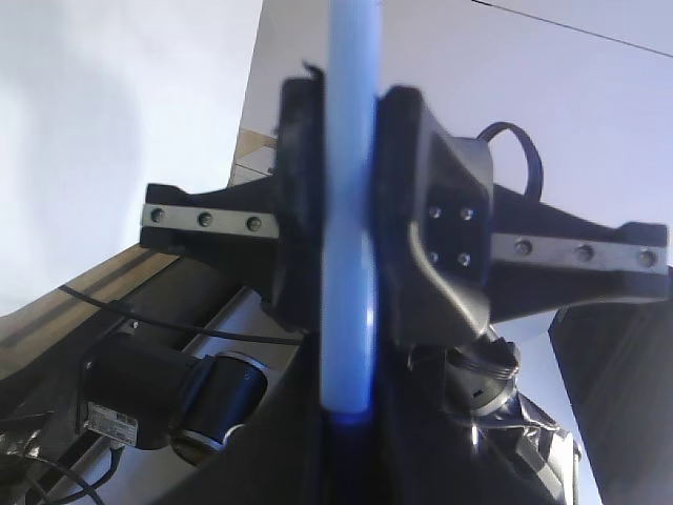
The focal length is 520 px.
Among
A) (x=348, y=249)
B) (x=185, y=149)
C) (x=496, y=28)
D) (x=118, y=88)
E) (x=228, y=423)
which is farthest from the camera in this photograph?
(x=496, y=28)

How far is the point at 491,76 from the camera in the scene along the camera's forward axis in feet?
3.47

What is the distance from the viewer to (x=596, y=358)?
3344 millimetres

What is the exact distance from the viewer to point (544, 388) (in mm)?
3335

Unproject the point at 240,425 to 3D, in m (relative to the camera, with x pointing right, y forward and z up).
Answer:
(-0.089, 0.477, -0.175)

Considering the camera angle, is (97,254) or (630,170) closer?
(97,254)

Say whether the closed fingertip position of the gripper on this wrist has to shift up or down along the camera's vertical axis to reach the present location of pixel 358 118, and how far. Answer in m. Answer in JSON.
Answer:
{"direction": "up", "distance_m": 0.050}

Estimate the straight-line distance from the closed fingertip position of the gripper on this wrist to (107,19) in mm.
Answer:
369

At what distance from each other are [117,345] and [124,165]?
0.542 feet

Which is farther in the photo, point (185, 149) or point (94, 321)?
point (185, 149)

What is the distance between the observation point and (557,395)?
334.1cm

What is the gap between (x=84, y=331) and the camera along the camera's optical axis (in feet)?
1.54

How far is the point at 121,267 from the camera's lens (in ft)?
6.22

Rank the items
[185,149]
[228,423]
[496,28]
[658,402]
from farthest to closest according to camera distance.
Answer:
1. [658,402]
2. [496,28]
3. [185,149]
4. [228,423]

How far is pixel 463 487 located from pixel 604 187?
118.4 cm

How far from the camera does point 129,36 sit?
418 millimetres

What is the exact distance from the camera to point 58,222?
411 mm

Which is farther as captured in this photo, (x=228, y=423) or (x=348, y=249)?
(x=228, y=423)

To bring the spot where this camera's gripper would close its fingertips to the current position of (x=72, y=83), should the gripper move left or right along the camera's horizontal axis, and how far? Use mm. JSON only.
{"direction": "left", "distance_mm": 191}

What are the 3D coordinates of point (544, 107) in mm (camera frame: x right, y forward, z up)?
(423, 1064, 260)

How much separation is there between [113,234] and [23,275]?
4.30 inches

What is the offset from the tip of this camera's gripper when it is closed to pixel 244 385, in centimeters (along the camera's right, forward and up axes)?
(-9.0, 36.9, -11.0)

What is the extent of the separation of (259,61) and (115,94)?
0.73 m

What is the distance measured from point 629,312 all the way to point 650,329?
19.1cm

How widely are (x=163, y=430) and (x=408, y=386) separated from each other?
0.44m

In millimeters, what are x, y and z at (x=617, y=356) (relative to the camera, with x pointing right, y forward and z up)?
(1710, 3177, -737)

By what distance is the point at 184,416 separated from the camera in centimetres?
45.9
